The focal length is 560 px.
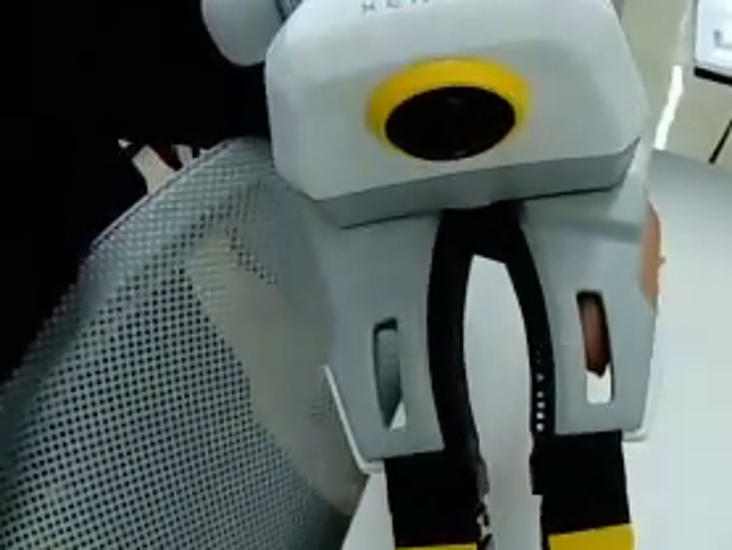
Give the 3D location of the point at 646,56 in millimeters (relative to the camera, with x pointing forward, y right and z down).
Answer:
(2173, 1152, -1062)

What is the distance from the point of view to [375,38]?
3.33 inches

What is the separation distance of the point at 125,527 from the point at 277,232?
0.150m

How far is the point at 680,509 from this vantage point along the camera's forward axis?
0.800 feet

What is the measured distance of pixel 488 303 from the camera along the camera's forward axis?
361 mm

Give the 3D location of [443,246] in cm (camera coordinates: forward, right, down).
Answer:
(13.9, 1.9, -0.7)

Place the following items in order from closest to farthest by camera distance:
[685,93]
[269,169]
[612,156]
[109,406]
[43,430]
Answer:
1. [612,156]
2. [43,430]
3. [109,406]
4. [269,169]
5. [685,93]

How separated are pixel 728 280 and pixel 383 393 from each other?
0.331 meters

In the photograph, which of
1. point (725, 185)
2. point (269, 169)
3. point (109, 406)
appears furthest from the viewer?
point (725, 185)

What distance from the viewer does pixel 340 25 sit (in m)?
0.085

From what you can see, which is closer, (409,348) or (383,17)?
(383,17)

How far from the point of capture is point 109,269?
0.217m

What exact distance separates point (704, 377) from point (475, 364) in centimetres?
14.6

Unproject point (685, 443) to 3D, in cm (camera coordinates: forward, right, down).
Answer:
(26.9, 18.1, 9.1)

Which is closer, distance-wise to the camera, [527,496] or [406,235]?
[406,235]

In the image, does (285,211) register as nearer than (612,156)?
No

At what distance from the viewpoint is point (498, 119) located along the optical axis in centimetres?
9.4

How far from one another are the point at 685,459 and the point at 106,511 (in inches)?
11.79

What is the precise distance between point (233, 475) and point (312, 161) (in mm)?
188

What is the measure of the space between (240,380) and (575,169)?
0.624 feet

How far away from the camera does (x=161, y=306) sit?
0.759 feet

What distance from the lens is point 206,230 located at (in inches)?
9.62

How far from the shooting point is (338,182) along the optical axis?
11.7 centimetres
